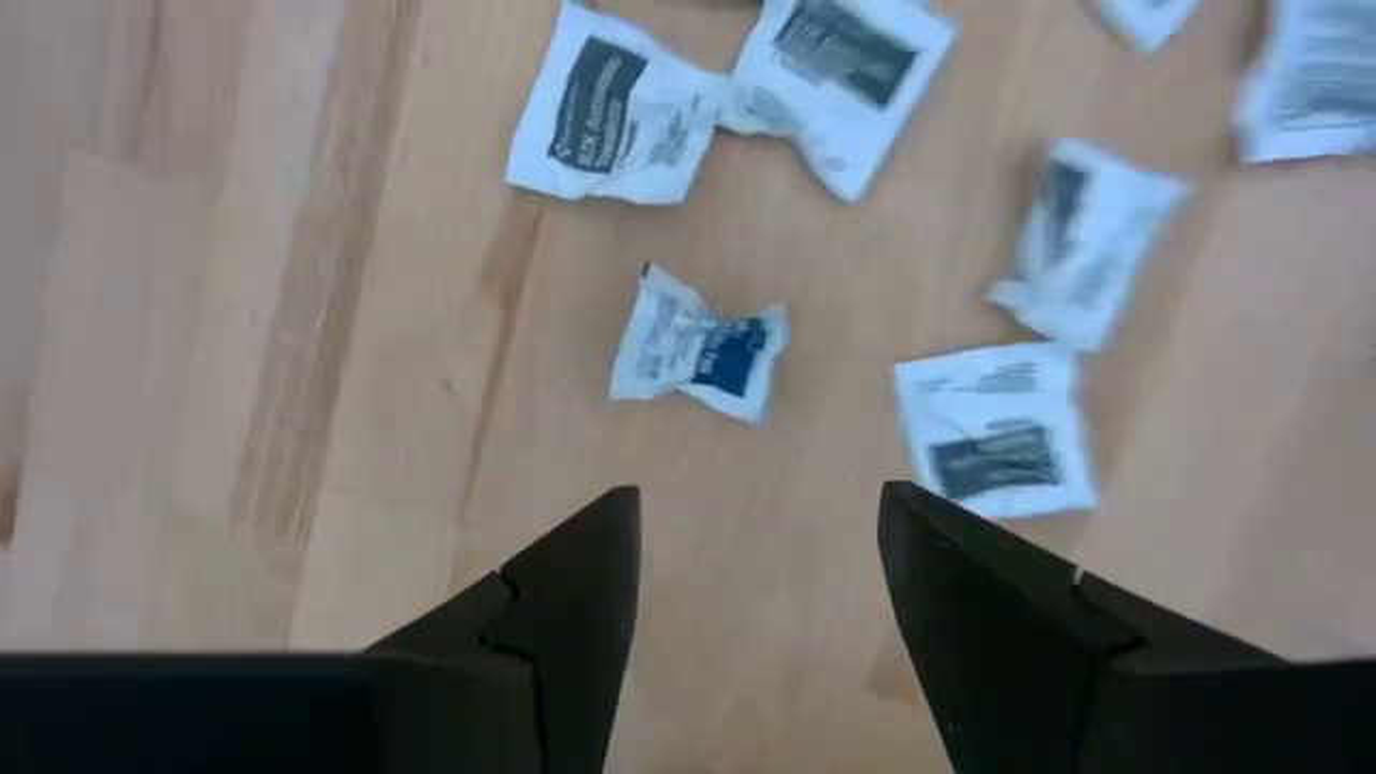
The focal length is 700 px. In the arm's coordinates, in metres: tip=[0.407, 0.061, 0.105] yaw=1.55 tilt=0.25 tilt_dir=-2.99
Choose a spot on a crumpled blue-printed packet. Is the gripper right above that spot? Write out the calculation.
Crumpled blue-printed packet: pixel (697, 351)
Spot straight below the gripper: (740, 415)
Error right in the picture ≈ -0.012 m
Error up in the picture ≈ 0.019 m
Picture right, in the arm's axes = (cos(yaw), sin(yaw)) = (cos(1.55), sin(1.55)) = (0.021, 1.000)
Picture up, in the arm's axes = (-sin(yaw), cos(yaw)) = (-1.000, 0.021)
Move = error right * picture right + error up * picture up = -0.012 * (0.021, 1.000) + 0.019 * (-1.000, 0.021) = (-0.019, -0.012) m
Goal = tip + move = (0.407, 0.061) + (-0.019, -0.012) = (0.388, 0.049) m
Distance to move = sqrt((-0.019)^2 + (-0.012)^2) = 0.022 m
Lined up (within 0.02 m)? 0.022 >= 0.02, so no
